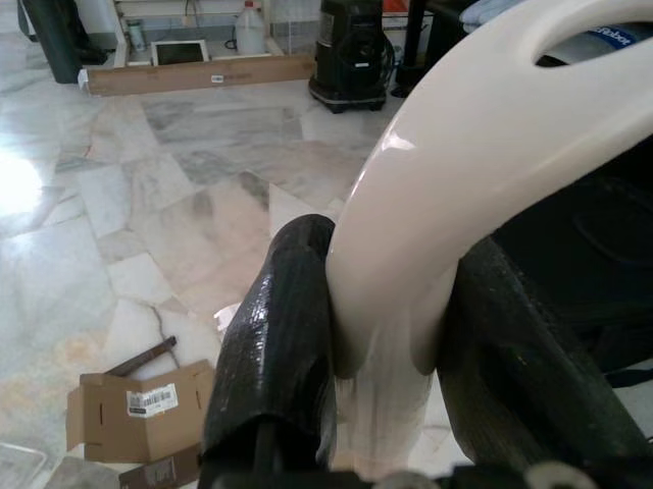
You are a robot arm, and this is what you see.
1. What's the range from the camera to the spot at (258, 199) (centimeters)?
Approximately 127.2cm
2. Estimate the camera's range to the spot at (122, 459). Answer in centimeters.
Approximately 66.0cm
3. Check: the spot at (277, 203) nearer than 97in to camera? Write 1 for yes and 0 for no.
1
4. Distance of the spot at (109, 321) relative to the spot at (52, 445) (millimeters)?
Approximately 264mm
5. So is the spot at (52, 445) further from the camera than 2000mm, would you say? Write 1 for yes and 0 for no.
0
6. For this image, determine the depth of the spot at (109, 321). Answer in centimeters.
Approximately 92.3cm
